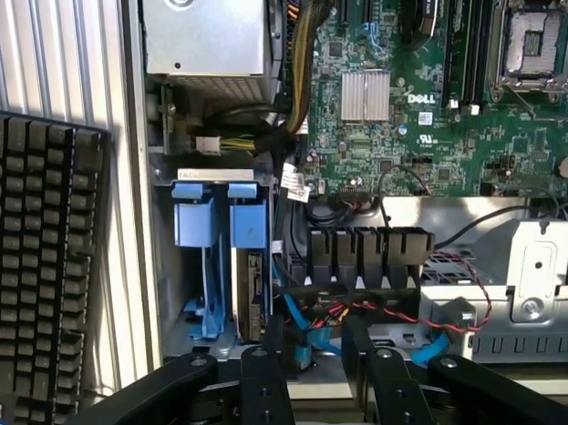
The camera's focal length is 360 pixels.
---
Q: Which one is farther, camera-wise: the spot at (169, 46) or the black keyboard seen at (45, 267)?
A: The black keyboard seen at (45, 267).
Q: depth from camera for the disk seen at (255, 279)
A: 9 in.
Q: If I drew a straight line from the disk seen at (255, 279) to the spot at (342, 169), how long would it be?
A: 7 in.
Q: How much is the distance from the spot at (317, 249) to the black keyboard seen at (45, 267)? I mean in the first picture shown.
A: 11 in.
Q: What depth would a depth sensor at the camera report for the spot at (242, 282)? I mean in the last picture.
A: 9 in.
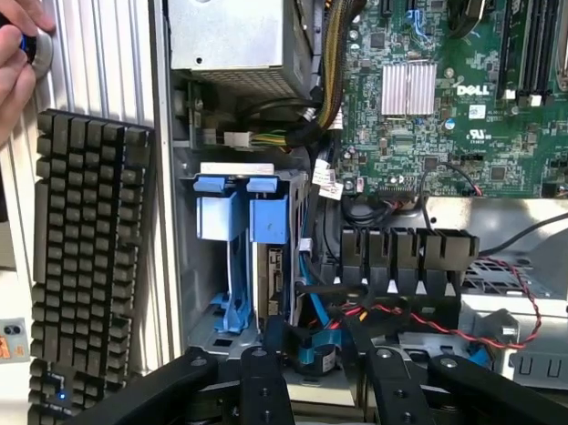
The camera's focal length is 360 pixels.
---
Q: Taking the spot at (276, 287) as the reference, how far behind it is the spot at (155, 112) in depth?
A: 6 in.
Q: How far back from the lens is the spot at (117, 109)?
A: 15 in.
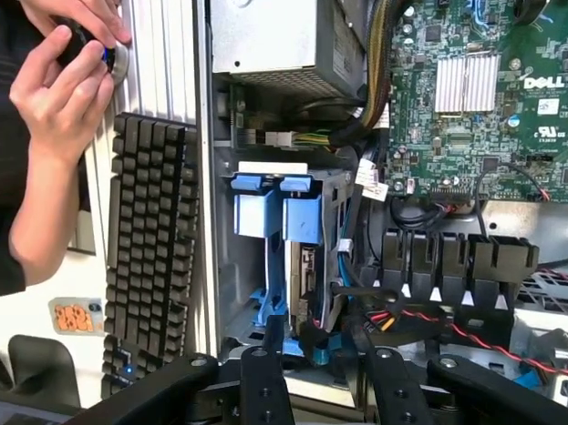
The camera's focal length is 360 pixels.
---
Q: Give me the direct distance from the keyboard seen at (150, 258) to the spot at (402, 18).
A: 14 in.
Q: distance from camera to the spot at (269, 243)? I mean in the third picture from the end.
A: 9 in.
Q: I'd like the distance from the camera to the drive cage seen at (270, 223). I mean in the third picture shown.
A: 9 in.
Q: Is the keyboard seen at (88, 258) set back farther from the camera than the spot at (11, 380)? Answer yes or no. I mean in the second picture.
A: No.
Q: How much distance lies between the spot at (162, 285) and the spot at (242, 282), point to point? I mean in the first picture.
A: 2 in.
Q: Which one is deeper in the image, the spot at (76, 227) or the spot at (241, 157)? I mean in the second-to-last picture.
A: The spot at (76, 227).
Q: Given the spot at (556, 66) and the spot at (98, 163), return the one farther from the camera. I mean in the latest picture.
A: The spot at (98, 163).
